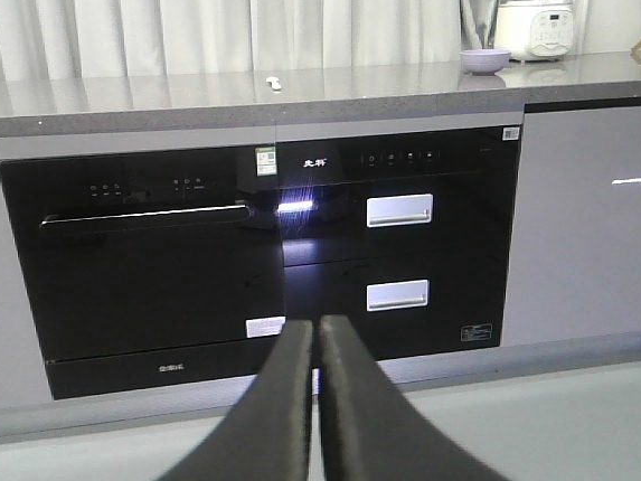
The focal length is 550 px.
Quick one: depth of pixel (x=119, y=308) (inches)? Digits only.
52.5
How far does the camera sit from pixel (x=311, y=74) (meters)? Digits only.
1.657
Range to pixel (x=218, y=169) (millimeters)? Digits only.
1248
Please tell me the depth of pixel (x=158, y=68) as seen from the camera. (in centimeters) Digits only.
174.1
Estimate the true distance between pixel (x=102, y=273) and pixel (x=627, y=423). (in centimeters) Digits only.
133.9
